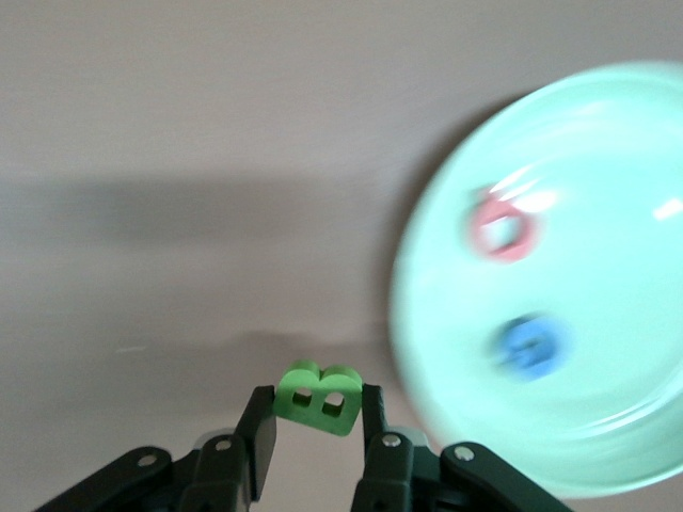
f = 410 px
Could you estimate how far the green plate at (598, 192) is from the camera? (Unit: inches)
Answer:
7.8 inches.
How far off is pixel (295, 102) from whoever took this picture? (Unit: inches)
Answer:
7.4 inches.
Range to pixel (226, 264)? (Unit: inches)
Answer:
7.7 inches.
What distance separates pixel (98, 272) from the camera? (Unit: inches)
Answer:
7.5 inches.
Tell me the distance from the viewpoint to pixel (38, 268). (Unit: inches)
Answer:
7.4 inches.
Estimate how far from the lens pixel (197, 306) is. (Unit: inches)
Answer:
7.7 inches.
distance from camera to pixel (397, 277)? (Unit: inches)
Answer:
7.4 inches.
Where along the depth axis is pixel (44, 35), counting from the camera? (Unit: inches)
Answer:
6.9 inches.
